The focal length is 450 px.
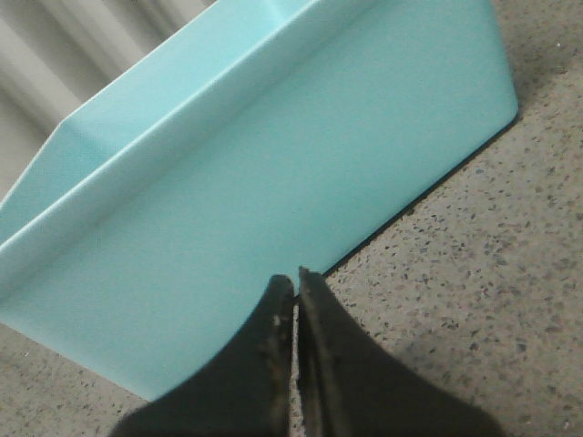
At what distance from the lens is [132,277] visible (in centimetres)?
17.1

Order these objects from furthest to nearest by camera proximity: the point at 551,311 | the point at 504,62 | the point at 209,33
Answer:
the point at 209,33, the point at 504,62, the point at 551,311

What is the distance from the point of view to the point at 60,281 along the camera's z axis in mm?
162

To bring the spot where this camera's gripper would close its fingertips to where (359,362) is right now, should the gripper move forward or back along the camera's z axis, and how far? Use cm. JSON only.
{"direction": "back", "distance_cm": 4.5}

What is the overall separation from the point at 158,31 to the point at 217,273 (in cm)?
49.6

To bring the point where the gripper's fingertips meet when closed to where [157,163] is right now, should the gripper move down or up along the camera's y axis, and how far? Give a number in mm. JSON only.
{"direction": "up", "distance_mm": 46}

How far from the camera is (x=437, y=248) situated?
0.611 feet

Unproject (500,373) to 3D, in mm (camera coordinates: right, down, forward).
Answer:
(63, 52, 137)

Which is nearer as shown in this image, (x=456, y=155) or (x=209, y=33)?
(x=456, y=155)

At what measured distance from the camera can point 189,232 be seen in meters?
0.172

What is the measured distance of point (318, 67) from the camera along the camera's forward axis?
0.166 metres

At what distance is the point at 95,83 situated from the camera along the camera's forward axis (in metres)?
0.594

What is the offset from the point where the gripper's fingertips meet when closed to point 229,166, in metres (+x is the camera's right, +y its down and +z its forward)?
(-0.023, -0.046, 0.051)

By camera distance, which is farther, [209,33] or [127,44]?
[127,44]

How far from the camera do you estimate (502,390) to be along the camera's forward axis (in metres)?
0.133

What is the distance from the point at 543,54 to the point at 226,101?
7.37 inches

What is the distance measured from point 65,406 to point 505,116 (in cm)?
28.0

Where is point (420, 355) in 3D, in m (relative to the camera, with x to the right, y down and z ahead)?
(0.044, 0.054, 0.156)

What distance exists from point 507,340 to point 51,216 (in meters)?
0.154

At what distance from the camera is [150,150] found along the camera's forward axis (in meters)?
0.155

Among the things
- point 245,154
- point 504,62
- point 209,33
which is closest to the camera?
point 245,154

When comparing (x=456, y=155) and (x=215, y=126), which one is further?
(x=456, y=155)

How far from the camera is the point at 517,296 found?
152mm

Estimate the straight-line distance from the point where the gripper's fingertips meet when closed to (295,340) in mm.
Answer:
30

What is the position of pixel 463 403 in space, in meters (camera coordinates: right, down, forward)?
(0.023, 0.027, 0.061)

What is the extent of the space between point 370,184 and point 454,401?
0.453 feet

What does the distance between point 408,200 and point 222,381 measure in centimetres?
16.0
